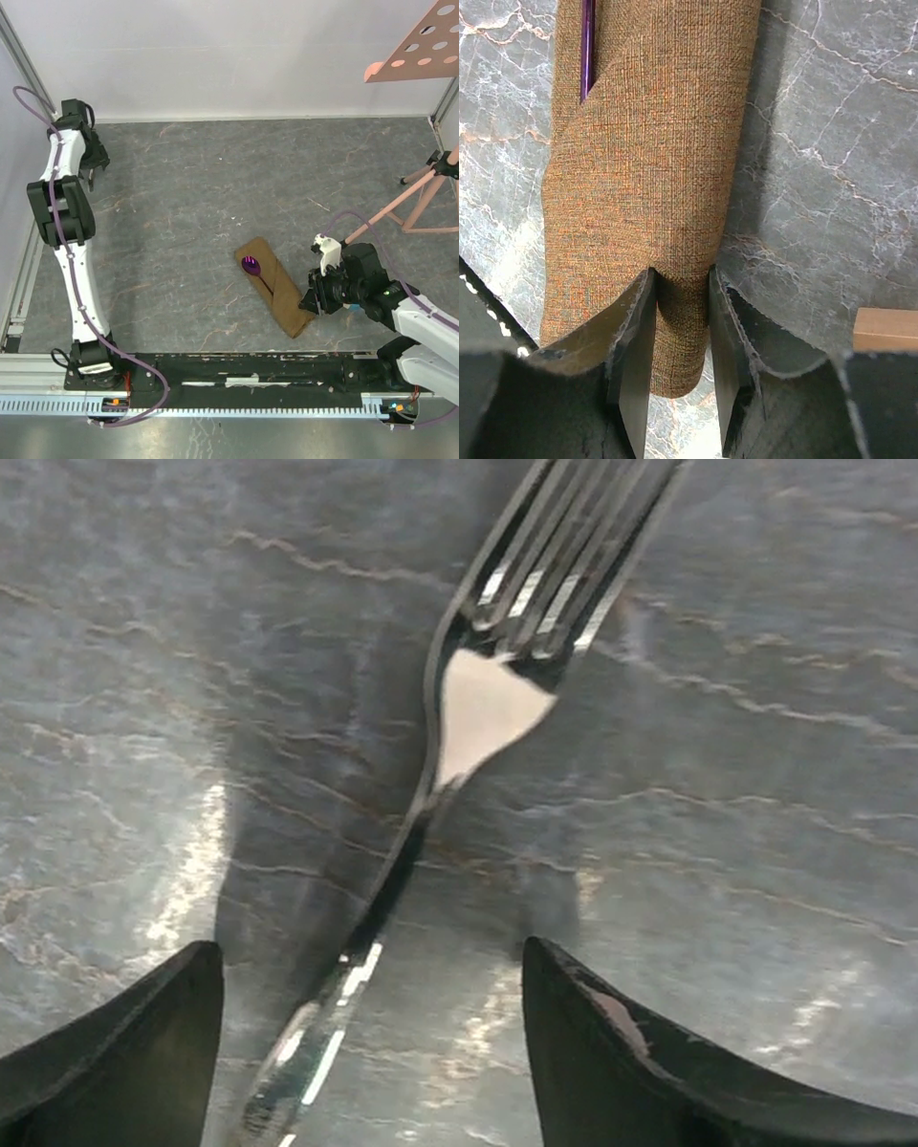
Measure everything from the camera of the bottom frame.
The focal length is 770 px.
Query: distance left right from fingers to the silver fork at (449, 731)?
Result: About 1.5cm right.
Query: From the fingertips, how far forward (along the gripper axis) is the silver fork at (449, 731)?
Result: About 2.3cm.
